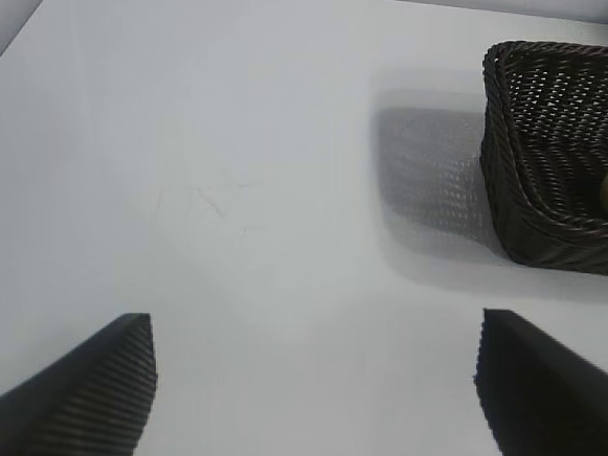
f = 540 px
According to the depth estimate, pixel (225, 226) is 42.7 centimetres from the camera.
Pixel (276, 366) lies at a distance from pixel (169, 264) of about 11.2 centimetres.
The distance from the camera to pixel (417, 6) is 65.8 centimetres.
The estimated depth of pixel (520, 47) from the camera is 44.0 centimetres.
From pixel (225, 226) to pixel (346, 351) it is 13.8 centimetres.
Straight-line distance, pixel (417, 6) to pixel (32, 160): 46.8 centimetres.
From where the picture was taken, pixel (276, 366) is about 35.9 centimetres away.
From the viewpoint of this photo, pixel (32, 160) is 45.1 centimetres away.
